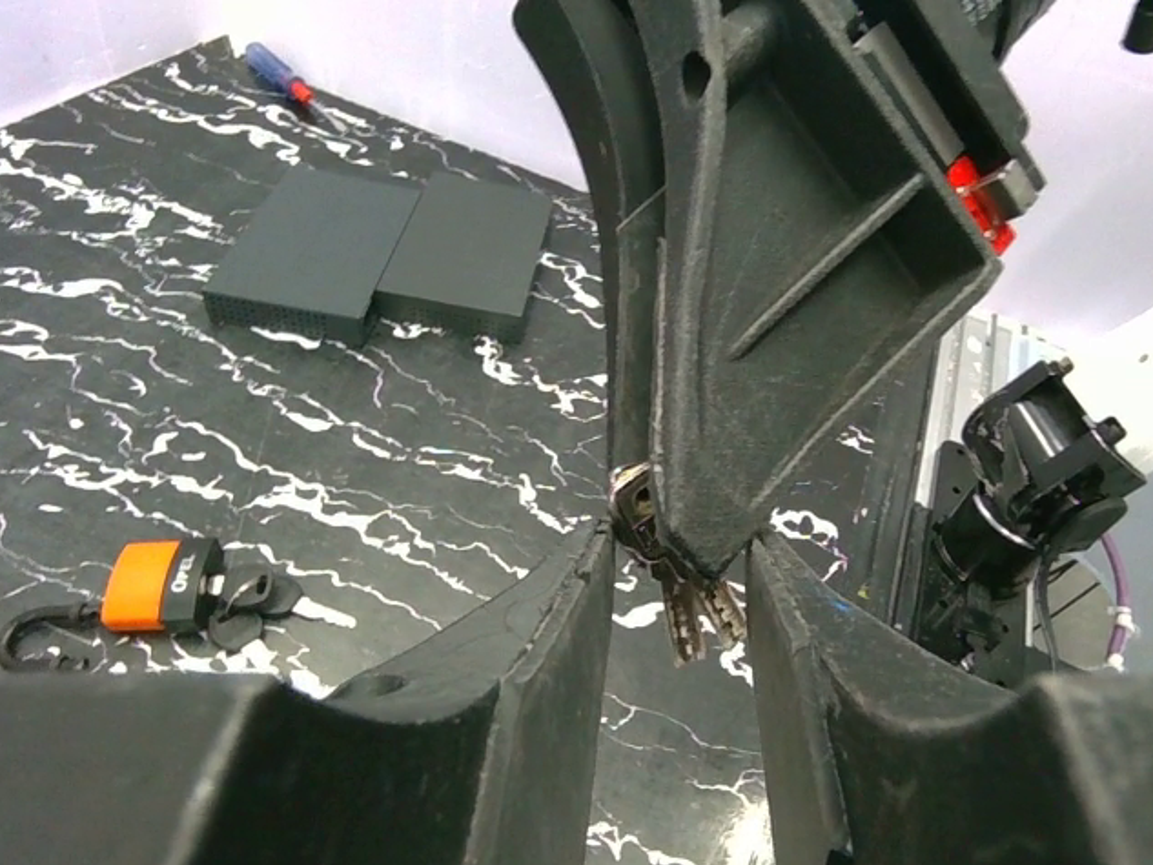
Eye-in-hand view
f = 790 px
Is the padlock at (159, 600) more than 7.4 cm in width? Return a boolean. false
